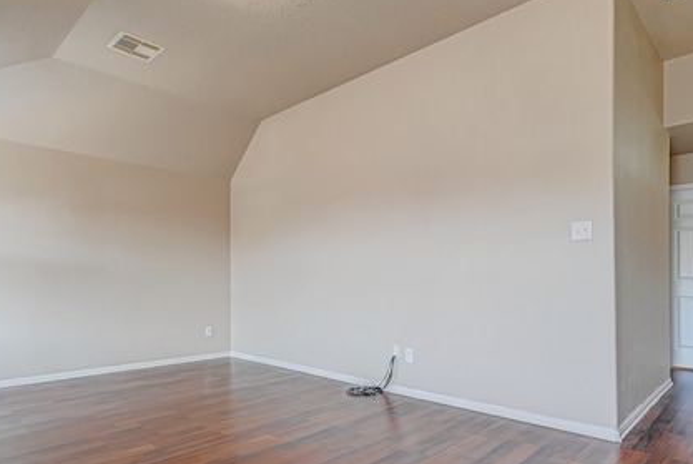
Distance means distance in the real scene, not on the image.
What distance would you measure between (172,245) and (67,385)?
1.78 metres

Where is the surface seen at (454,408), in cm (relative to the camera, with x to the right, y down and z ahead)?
(84, 135, 336)

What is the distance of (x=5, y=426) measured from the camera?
10.7 feet

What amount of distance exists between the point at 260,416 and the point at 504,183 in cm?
247

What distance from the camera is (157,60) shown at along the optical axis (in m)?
3.93

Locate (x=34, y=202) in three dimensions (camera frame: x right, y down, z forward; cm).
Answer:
(-304, -29, 467)

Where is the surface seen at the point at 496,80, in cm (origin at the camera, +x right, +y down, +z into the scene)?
(112, -112, 329)

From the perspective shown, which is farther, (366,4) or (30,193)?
(30,193)

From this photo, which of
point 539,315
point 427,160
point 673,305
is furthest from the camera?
point 673,305

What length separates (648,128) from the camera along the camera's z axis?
3.40 metres

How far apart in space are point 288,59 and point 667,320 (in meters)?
4.09

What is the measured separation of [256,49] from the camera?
376 centimetres

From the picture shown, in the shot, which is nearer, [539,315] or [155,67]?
[539,315]

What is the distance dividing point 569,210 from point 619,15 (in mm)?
1279

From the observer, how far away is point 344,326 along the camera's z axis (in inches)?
172

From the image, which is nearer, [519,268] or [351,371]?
[519,268]

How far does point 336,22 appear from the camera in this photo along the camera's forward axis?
3369 mm

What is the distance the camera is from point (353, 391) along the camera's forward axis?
12.7 feet

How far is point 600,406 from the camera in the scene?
8.70ft

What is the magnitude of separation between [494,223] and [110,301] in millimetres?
4124

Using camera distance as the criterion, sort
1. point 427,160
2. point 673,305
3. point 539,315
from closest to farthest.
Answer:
point 539,315
point 427,160
point 673,305

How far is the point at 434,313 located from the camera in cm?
359

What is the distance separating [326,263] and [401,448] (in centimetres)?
225
